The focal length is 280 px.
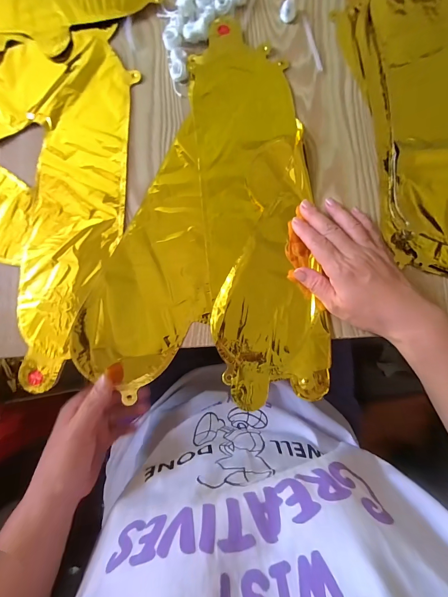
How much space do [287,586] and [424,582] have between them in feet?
0.259

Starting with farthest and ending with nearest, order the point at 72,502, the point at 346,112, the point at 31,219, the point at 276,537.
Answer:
1. the point at 346,112
2. the point at 31,219
3. the point at 72,502
4. the point at 276,537

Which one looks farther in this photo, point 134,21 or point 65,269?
point 134,21

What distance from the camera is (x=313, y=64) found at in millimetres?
346

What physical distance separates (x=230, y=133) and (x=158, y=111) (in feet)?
0.301

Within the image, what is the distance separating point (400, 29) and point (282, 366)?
44.5cm

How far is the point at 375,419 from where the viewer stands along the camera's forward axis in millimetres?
782

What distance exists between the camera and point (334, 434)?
1.209ft

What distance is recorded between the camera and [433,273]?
1.077ft

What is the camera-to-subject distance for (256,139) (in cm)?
33.0

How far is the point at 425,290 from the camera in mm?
331

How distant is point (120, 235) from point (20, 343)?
15.4 cm

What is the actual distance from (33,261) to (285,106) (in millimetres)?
347

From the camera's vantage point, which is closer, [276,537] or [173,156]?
[276,537]

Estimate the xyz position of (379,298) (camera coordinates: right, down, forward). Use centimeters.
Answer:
(14.6, -0.1, 27.0)

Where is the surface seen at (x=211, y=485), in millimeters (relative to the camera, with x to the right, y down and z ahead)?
(-11, 153, 241)

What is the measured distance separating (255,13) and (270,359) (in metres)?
0.435

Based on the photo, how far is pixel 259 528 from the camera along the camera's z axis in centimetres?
19.9

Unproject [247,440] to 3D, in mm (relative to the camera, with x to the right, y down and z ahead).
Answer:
(25, 157, 324)

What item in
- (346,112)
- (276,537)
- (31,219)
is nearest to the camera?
(276,537)

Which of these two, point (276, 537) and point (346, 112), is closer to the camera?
point (276, 537)

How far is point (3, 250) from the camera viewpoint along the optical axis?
30.4 centimetres

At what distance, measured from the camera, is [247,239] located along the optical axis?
31.6cm
